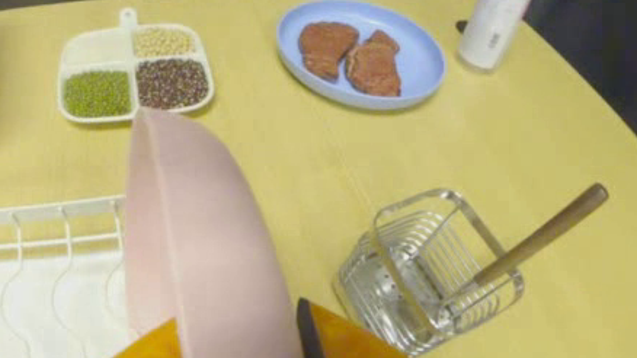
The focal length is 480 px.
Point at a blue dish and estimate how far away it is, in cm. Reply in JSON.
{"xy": [421, 64], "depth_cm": 56.6}
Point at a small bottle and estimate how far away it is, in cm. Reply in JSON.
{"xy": [498, 9], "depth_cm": 52.7}
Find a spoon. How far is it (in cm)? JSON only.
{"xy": [537, 239], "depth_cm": 24.0}
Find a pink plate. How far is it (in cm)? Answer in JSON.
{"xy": [217, 312], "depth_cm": 9.2}
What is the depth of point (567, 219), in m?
0.229
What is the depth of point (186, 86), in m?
0.475
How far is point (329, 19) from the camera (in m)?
0.621
